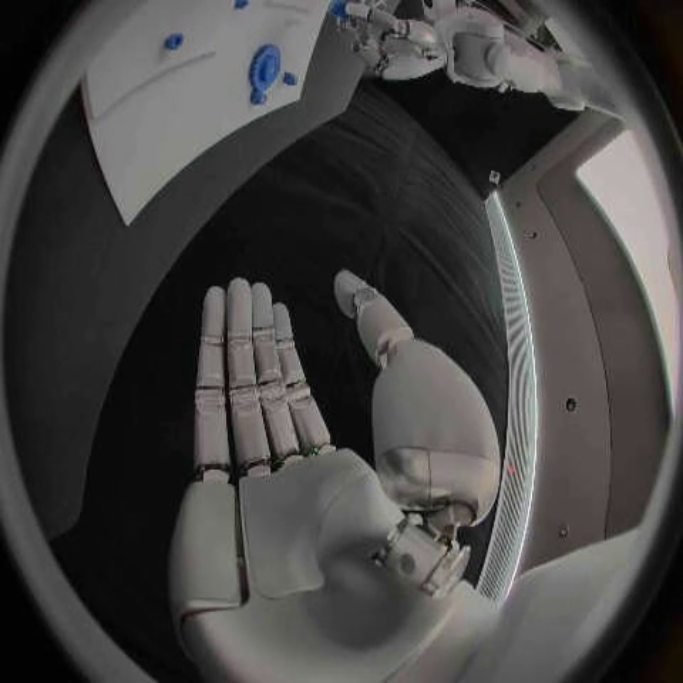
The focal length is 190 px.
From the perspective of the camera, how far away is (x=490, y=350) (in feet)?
3.411

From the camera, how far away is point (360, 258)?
0.778 m

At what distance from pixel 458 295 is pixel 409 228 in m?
0.441

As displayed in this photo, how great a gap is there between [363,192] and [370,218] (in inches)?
5.82

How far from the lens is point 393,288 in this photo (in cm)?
80.8

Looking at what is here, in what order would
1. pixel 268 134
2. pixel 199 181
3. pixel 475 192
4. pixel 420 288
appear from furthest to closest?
pixel 475 192 → pixel 420 288 → pixel 268 134 → pixel 199 181

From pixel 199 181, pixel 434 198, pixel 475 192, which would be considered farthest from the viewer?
pixel 475 192

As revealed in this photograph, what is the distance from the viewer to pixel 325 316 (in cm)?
66.0

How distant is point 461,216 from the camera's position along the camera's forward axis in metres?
1.323

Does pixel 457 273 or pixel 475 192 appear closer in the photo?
pixel 457 273

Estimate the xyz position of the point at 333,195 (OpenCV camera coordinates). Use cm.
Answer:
(-0.9, -54.5, 81.2)

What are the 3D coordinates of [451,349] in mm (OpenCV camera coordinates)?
(591, 39, 875)

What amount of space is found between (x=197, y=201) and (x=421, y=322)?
870 mm

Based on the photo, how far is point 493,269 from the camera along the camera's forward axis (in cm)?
136.4

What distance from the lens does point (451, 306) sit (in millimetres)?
951

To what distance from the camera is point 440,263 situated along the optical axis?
0.998m

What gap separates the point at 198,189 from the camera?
22.1 centimetres

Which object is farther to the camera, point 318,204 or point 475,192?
point 475,192

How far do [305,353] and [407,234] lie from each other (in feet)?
2.524

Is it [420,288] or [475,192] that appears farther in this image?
[475,192]

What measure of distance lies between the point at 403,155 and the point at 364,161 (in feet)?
1.625

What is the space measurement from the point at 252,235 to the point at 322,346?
416mm

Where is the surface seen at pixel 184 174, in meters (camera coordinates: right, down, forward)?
(-0.208, -0.182, 0.177)
